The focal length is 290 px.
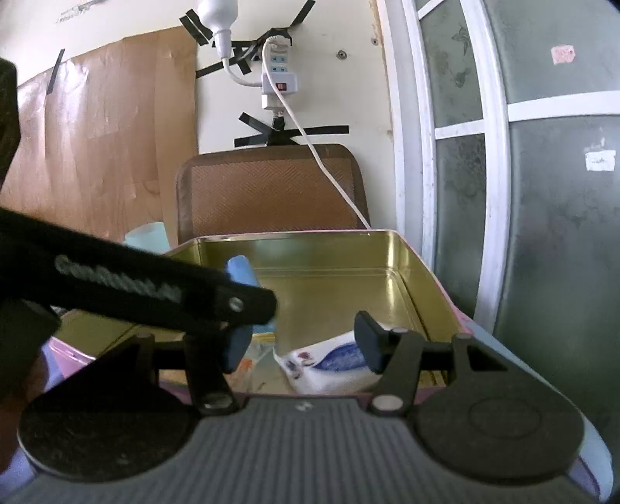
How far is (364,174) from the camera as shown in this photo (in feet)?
1.941

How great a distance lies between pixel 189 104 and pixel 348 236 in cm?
41.3

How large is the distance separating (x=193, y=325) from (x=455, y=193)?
0.514m

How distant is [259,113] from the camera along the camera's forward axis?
20.94 inches

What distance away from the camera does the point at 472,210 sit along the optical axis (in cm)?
42.8

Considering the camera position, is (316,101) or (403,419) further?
(316,101)

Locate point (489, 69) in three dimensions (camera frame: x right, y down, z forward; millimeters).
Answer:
(241, -230, 259)

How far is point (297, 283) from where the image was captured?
394mm

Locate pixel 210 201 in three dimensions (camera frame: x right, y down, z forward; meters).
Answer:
(-0.175, -0.091, 0.528)

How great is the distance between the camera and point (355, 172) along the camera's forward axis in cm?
56.2

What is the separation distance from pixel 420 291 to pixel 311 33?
57.3cm

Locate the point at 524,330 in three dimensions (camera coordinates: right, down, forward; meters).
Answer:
(0.291, 0.107, 0.282)

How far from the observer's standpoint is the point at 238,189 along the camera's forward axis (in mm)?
529

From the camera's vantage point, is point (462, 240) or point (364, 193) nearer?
point (462, 240)

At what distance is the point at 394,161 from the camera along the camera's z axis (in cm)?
59.1

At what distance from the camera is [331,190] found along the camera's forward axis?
0.547 m

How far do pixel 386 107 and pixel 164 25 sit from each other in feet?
1.790

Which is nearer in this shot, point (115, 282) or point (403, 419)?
point (403, 419)

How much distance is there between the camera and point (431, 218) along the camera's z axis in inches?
21.68

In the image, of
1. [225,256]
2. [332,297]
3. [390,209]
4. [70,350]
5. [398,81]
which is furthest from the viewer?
[390,209]

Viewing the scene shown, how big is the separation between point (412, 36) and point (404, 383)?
66.7 cm

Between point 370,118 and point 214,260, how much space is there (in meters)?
0.432

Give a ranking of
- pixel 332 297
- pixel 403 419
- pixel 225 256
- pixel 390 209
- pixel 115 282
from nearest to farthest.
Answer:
pixel 403 419 < pixel 115 282 < pixel 332 297 < pixel 225 256 < pixel 390 209
